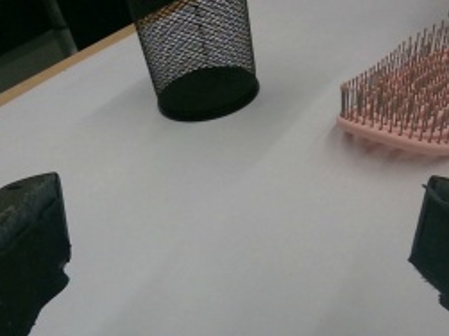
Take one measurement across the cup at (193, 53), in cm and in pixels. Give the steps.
Physical span ≈ 7.7 cm
Opposite edges: (145, 60), (251, 45)
Span in the image = √((251 − 145)² + (60 − 45)²) = 107 px
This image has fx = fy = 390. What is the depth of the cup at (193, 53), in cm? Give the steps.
Distance = focal length × physical span / span in the image = 390 × 7.7 / 107 = 28.1 cm
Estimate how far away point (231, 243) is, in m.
0.190
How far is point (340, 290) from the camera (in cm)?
15.8
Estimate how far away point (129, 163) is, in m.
0.264
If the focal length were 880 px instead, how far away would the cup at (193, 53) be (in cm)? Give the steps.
Distance = focal length × physical span / span in the image = 880 × 7.7 / 107 = 63.3 cm
